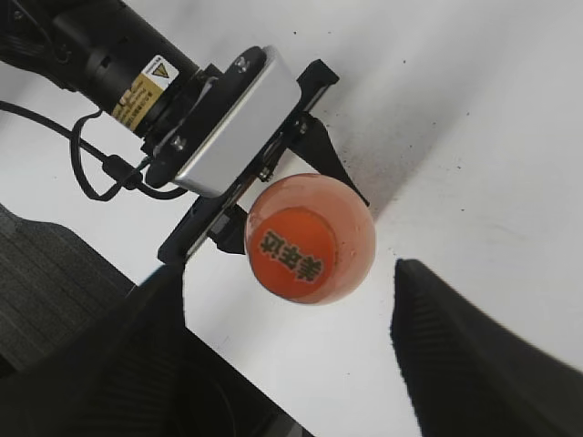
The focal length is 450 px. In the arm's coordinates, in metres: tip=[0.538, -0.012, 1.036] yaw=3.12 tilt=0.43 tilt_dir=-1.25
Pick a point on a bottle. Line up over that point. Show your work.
Bottle: pixel (311, 241)
Going straight down, the gripper lands at: (298, 279)
Gap right in the picture ≈ 0.004 m
Gap up in the picture ≈ 0.013 m
Picture right, in the arm's axes = (cos(yaw), sin(yaw)) = (cos(3.12), sin(3.12)) = (-1.000, 0.022)
Picture up, in the arm's axes = (-sin(yaw), cos(yaw)) = (-0.022, -1.000)
Move = gap right · picture right + gap up · picture up = 0.004 · (-1.000, 0.022) + 0.013 · (-0.022, -1.000) = (-0.004, -0.013) m
Goal = tip + move = (0.538, -0.012) + (-0.004, -0.013) = (0.534, -0.025) m
Distance to move = √((-0.004)² + (-0.013)²) = 0.014 m
Lined up to begin with (within 0.02 m)? 0.014 < 0.02, so yes
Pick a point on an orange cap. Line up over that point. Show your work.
Orange cap: pixel (292, 246)
Going straight down, the gripper lands at: (298, 279)
Gap right in the picture ≈ -0.002 m
Gap up in the picture ≈ 0.011 m
Picture right, in the arm's axes = (cos(yaw), sin(yaw)) = (cos(3.12), sin(3.12)) = (-1.000, 0.022)
Picture up, in the arm's axes = (-sin(yaw), cos(yaw)) = (-0.022, -1.000)
Move = gap right · picture right + gap up · picture up = -0.002 · (-1.000, 0.022) + 0.011 · (-0.022, -1.000) = (0.002, -0.011) m
Goal = tip + move = (0.538, -0.012) + (0.002, -0.011) = (0.540, -0.023) m
Distance to move = √(0.002² + (-0.011)²) = 0.011 m
Lined up to begin with (within 0.02 m)? 0.011 < 0.02, so yes
